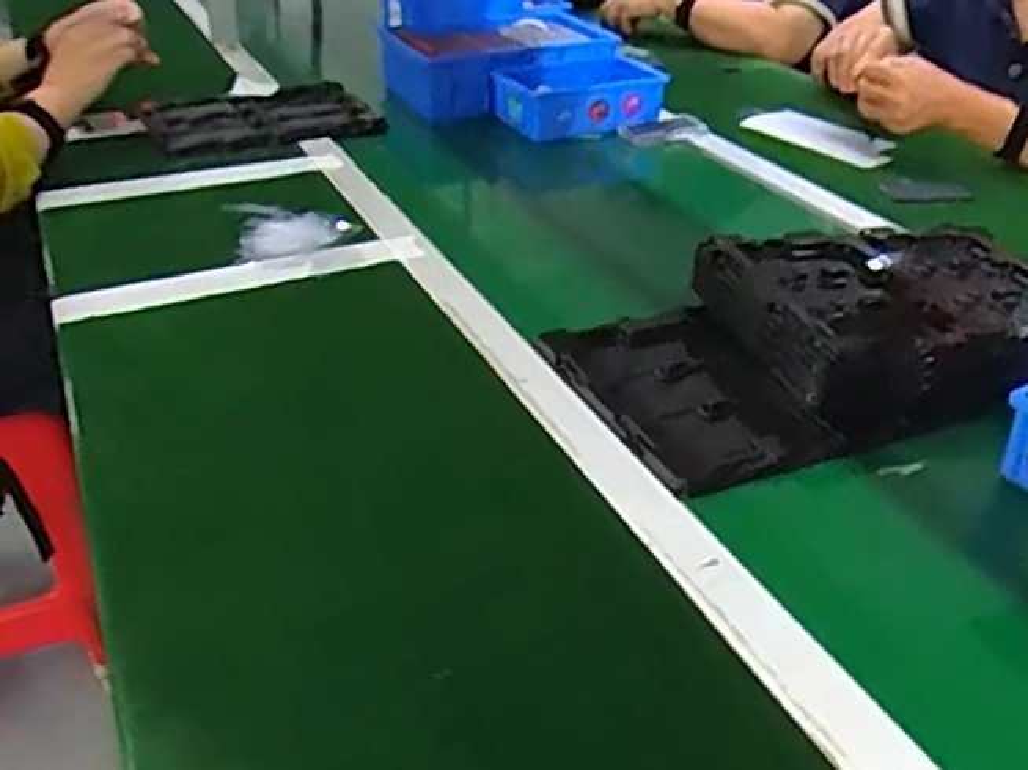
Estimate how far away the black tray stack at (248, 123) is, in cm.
127.0
